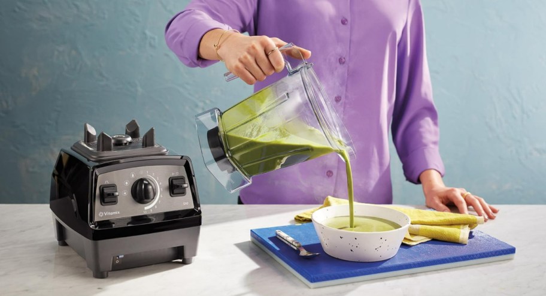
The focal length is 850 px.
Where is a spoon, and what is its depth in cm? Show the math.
Pixel: (294, 244)
Opposite edges: (275, 230), (312, 257)
Size in pixels = √((312 − 275)² + (257 − 230)²) = 46 px
Actual size ≈ 7.4 cm
Distance from the camera = focal length × actual size / size in pixels = 850 × 7.4 / 46 = 136.7 cm
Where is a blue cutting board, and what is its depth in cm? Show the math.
Pixel: (376, 269)
Opposite edges: (252, 241), (512, 257)
Size in pixels = √((512 − 252)² + (257 − 241)²) = 260 px
Actual size ≈ 40.7 cm
Distance from the camera = focal length × actual size / size in pixels = 850 × 40.7 / 260 = 133.1 cm
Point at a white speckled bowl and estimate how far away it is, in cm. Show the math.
Pixel: (359, 239)
Opposite edges: (315, 229), (403, 235)
Size in pixels = √((403 − 315)² + (235 − 229)²) = 88 px
Actual size ≈ 13.6 cm
Distance from the camera = focal length × actual size / size in pixels = 850 × 13.6 / 88 = 131.4 cm
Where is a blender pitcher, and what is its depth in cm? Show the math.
Pixel: (272, 128)
Opposite edges: (203, 157), (330, 105)
Size in pixels = √((330 − 203)² + (157 − 105)²) = 137 px
Actual size ≈ 20.8 cm
Distance from the camera = focal length × actual size / size in pixels = 850 × 20.8 / 137 = 129.1 cm
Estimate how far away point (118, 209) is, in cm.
126.1
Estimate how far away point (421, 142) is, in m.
1.92
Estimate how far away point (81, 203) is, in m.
1.27
